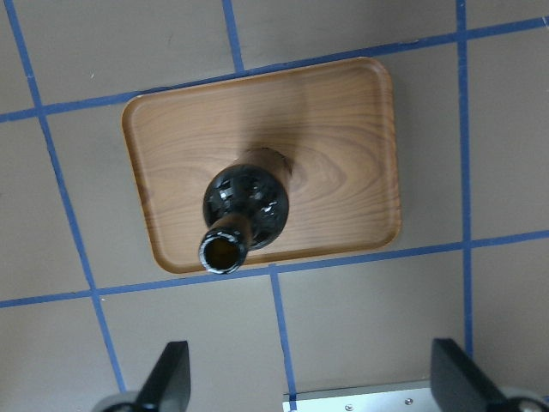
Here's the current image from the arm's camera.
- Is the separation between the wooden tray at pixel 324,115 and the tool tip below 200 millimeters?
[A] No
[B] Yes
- [A]
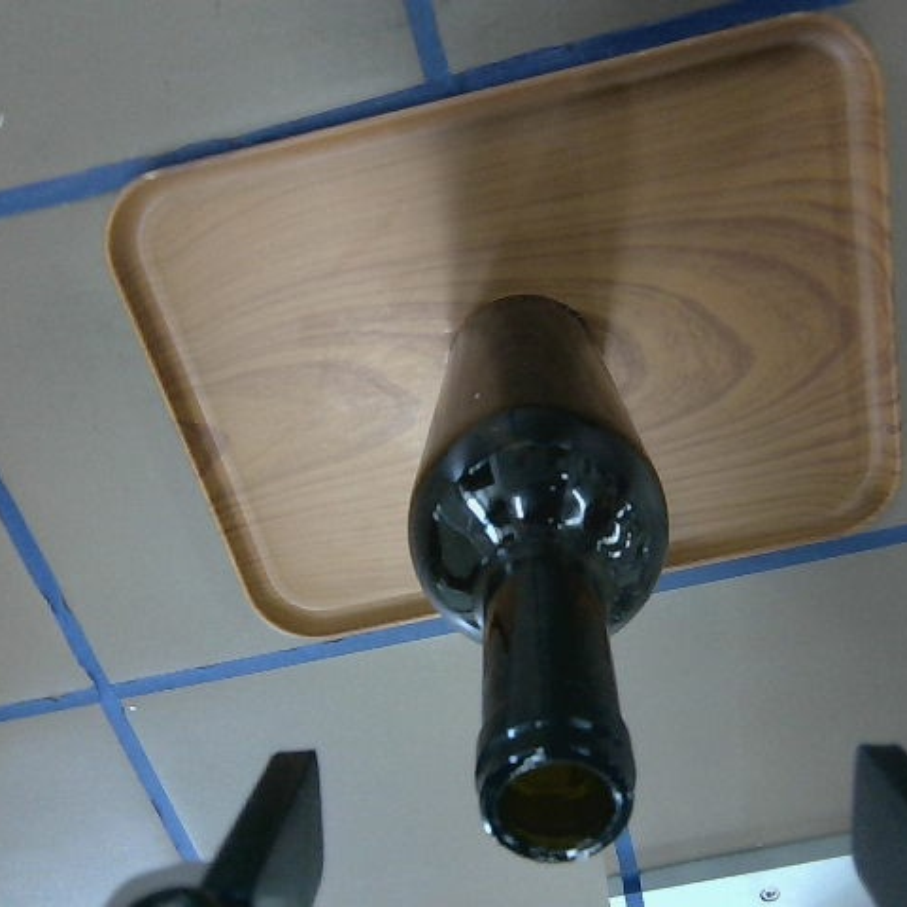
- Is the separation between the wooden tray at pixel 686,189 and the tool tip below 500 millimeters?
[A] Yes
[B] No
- [A]
